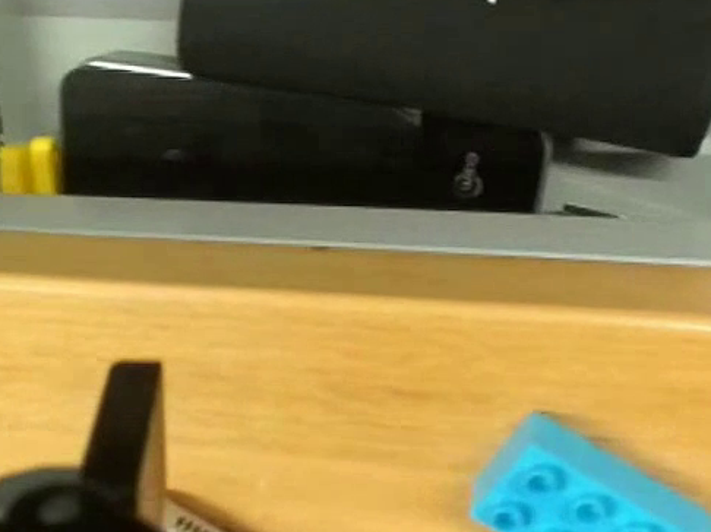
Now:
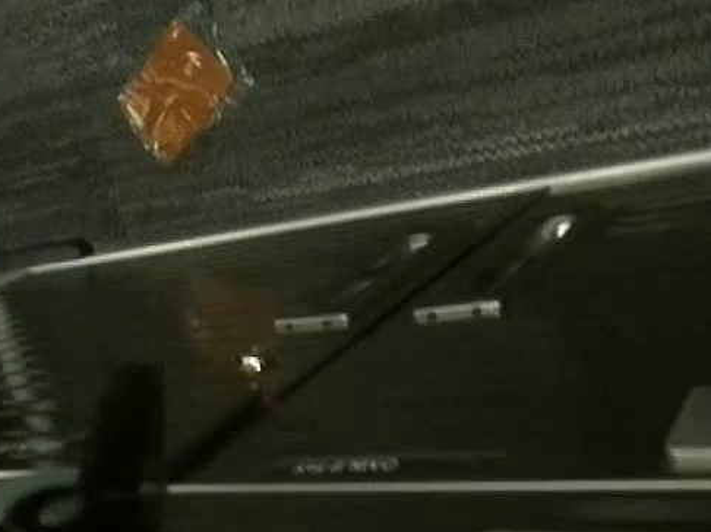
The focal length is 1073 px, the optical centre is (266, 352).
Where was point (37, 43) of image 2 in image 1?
out of view
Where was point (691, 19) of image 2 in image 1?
out of view
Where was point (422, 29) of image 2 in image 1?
out of view
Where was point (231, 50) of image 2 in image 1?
out of view
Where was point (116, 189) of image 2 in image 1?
out of view
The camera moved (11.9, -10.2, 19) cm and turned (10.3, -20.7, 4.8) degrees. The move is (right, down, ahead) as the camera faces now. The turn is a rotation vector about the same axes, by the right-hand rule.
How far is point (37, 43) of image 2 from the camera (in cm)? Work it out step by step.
In image 1: out of view, so can't triangulate
Estimated depth ≈ 133.6 cm
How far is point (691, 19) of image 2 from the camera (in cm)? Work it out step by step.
In image 1: out of view, so can't triangulate
Estimated depth ≈ 97.1 cm
